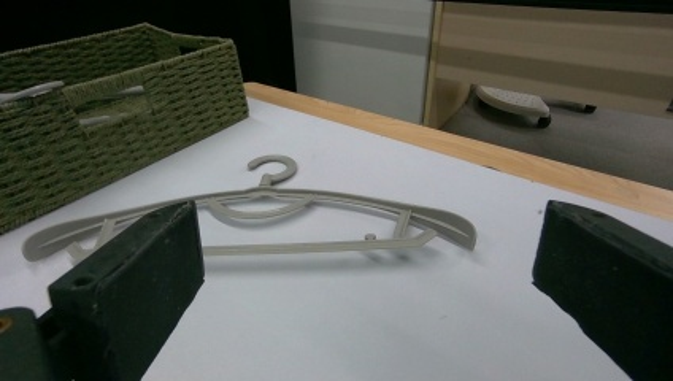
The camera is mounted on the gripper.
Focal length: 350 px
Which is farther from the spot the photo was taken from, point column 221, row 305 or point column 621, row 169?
point column 621, row 169
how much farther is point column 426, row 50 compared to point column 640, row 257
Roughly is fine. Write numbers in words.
one hundred thirty-four centimetres
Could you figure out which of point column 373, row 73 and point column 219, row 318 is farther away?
point column 373, row 73
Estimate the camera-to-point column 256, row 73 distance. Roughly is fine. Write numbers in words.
one hundred fifty-two centimetres
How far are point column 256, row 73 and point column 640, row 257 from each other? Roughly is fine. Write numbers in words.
one hundred sixty centimetres
